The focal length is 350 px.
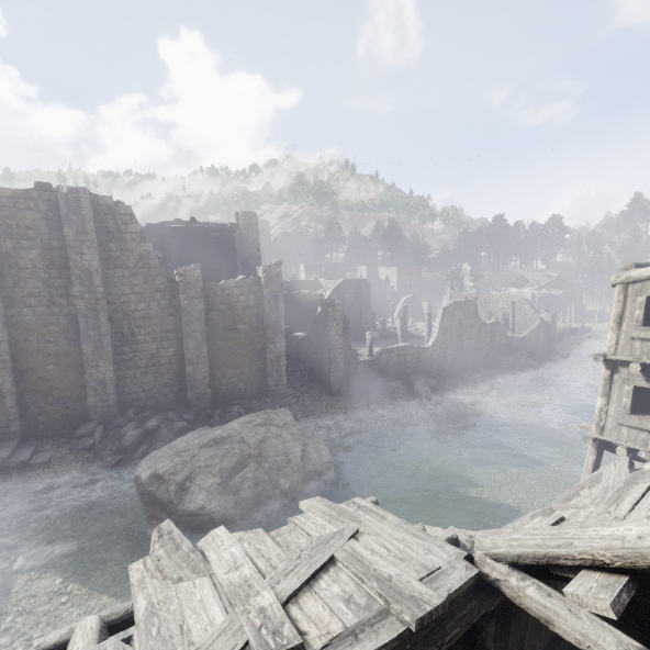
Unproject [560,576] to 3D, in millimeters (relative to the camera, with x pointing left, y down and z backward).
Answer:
(-2888, 3091, -4154)

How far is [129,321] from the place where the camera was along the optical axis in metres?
20.2

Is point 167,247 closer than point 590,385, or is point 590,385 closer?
point 167,247

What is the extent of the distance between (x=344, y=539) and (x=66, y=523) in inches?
569

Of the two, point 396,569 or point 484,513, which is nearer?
point 396,569

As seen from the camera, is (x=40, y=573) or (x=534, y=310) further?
(x=534, y=310)

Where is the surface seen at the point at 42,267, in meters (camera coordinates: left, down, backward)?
(14.27, -2.88, -18.24)

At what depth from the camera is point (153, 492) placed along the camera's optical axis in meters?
12.7

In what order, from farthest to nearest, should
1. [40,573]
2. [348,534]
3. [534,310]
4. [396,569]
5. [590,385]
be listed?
1. [534,310]
2. [590,385]
3. [40,573]
4. [348,534]
5. [396,569]

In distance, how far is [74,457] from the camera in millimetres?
17780

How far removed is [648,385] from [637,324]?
1.91 meters

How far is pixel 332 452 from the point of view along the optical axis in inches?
790

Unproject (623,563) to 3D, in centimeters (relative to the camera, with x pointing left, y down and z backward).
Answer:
(-298, 239, -338)

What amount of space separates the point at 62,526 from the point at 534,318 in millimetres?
46136

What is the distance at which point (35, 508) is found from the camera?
579 inches

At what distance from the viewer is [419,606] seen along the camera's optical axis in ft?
12.4

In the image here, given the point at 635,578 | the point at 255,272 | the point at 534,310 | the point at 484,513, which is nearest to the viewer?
the point at 635,578

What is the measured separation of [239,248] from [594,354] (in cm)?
2285

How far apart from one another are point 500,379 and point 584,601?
32.7 m

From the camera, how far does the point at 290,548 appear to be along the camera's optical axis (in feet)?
18.0

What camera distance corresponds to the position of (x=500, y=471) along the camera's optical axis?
59.7ft

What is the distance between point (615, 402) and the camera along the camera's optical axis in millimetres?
11346

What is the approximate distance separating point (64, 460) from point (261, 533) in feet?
55.1
